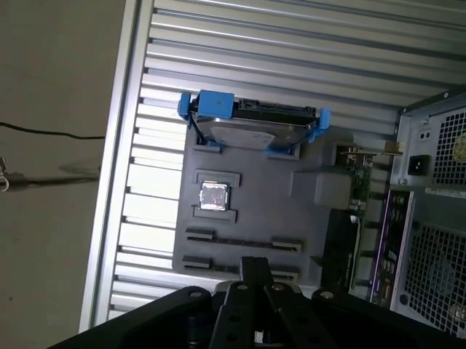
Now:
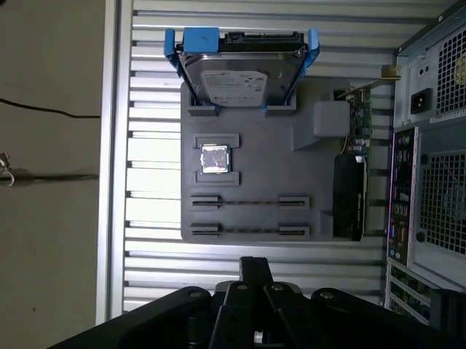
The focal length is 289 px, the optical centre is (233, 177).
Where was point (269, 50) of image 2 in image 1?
[280, 121]
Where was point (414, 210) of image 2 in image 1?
[401, 272]
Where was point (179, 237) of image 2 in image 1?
[170, 267]
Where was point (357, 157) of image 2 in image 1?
[352, 216]
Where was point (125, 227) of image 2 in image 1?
[117, 251]
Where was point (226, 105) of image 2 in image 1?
[231, 145]
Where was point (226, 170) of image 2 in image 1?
[223, 208]
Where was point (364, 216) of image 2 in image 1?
[352, 275]
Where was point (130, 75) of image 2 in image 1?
[138, 102]
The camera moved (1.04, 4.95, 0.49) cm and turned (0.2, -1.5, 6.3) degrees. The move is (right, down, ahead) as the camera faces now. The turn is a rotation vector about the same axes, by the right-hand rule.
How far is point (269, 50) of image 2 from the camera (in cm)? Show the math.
In image 1: (280, 121)
Lens distortion: small
Without the rotation = (280, 121) rotated by (-0.2, 1.5, -6.3) degrees = (281, 117)
Parallax in y = 117 - 50 = 67 px
Pixels from centre = 117 - 177 = -60 px
Depth = (focal length * move down - pixels from centre * move ahead) / parallax = (289 * 4.95 - (-60) * 0.49) / 67 = (1430.55 - (-29.4)) / 67 = 1459.95 / 67 = 21.8 cm
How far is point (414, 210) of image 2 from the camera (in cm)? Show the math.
In image 1: (401, 272)
Lens distortion: small
Without the rotation = (401, 272) rotated by (-0.2, 1.5, -6.3) degrees = (421, 255)
Parallax in y = 255 - 210 = 45 px
Pixels from centre = 255 - 177 = 78 px
Depth = (focal length * move down - pixels from centre * move ahead) / parallax = (289 * 4.95 - 78 * 0.49) / 45 = (1430.55 - 38.22) / 45 = 1392.33 / 45 = 30.9 cm
